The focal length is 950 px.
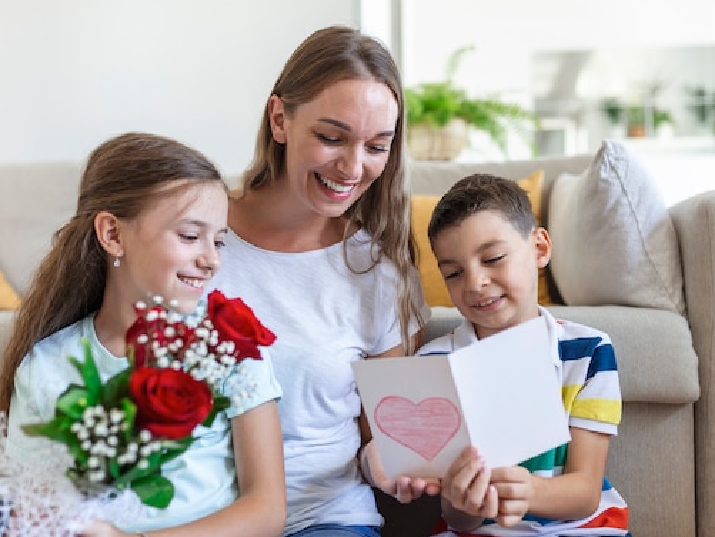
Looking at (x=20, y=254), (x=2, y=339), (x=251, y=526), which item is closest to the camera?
(x=251, y=526)

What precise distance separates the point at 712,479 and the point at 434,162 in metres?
1.38

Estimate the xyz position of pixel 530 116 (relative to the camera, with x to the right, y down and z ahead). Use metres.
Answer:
(0.60, -0.53, 3.35)

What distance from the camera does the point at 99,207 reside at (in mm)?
1266

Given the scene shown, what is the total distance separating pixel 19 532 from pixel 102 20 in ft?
9.29

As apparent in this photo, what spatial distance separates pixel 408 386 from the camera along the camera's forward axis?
1140 millimetres

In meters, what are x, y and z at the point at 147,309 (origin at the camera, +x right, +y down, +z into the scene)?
(-0.24, 0.05, 1.07)

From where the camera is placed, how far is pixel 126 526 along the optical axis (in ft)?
3.63

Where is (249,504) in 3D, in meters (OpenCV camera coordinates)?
(-0.13, 0.29, 1.17)

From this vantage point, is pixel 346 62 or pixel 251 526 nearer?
pixel 251 526

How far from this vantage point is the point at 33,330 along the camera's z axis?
133 centimetres

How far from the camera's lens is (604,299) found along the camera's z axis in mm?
1999

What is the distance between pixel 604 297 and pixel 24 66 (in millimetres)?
2340

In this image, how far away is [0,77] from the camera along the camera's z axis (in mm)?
3401

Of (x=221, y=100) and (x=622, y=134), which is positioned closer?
(x=221, y=100)

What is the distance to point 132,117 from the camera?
342 cm

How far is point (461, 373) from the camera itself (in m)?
1.10

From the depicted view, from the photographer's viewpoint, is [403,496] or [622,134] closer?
[403,496]

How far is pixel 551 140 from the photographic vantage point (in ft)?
19.8

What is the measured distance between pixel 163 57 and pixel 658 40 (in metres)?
3.48

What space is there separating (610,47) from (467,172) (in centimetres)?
355

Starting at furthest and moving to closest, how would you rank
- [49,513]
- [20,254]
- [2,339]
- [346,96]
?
1. [20,254]
2. [2,339]
3. [346,96]
4. [49,513]

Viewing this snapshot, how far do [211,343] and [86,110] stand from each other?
8.89 ft
